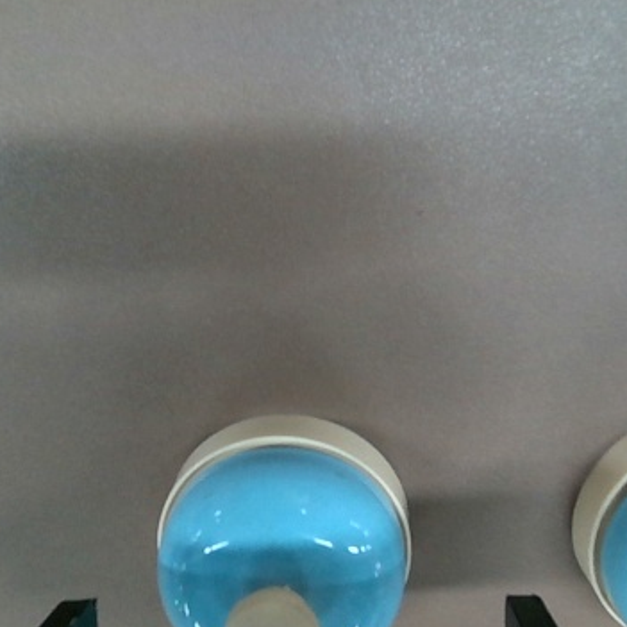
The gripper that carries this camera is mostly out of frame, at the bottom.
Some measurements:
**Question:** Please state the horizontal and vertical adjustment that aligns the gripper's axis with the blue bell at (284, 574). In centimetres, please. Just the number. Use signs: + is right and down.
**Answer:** (0, -2)

